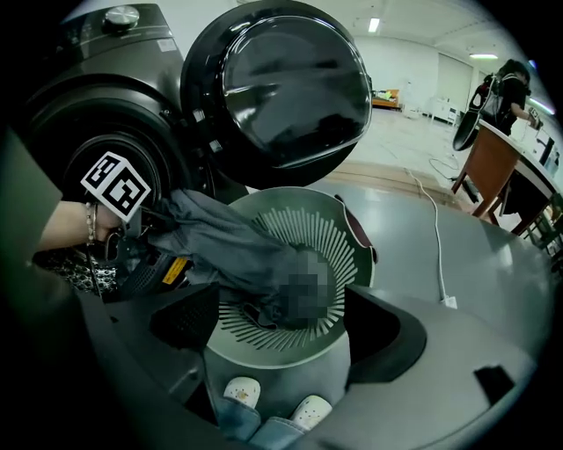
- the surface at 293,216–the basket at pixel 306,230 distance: 0.064 metres
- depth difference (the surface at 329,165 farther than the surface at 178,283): 0.122 metres
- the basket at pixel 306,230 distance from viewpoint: 0.388 metres
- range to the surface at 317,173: 0.384 metres
